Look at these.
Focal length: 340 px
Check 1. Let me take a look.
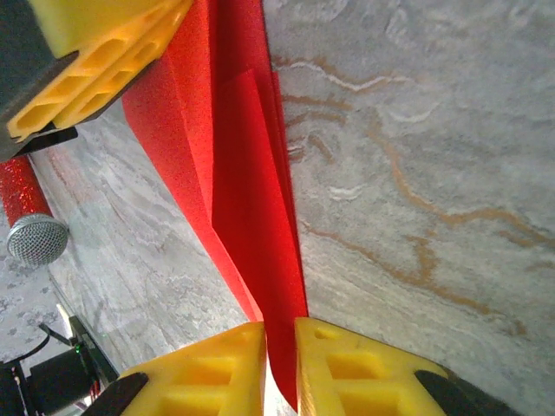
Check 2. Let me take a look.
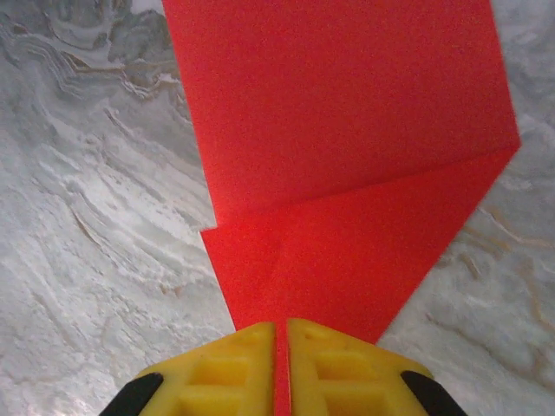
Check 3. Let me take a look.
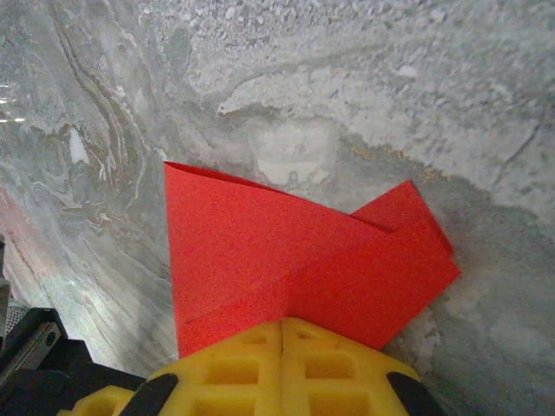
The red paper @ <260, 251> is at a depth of nine centimetres.
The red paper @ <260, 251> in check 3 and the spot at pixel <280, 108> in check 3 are four centimetres apart.
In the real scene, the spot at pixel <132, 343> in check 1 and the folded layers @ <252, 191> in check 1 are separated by twenty-three centimetres, point to point.
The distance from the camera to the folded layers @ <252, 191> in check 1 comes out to nine centimetres.
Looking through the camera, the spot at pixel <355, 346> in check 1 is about seven centimetres away.
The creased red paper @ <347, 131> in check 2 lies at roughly eleven centimetres from the camera.
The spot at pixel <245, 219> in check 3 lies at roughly nine centimetres from the camera.
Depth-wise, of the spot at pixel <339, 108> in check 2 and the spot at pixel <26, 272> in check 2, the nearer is the spot at pixel <339, 108> in check 2.
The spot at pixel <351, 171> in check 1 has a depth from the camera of seven centimetres.
